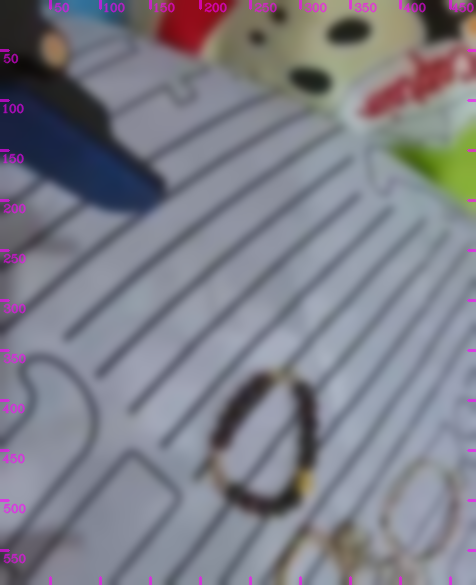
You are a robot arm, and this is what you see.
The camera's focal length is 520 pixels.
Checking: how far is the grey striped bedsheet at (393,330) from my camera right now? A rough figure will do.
27 centimeters
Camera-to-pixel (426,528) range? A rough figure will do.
25 centimeters
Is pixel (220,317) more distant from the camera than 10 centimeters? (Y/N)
Y
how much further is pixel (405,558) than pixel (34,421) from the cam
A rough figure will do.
6 centimeters
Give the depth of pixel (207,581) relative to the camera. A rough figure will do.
18 centimeters
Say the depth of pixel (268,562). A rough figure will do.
20 centimeters
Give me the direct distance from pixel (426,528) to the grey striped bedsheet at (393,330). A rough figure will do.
11 centimeters
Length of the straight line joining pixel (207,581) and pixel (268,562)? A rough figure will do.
3 centimeters
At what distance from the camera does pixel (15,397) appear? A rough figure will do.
17 centimeters
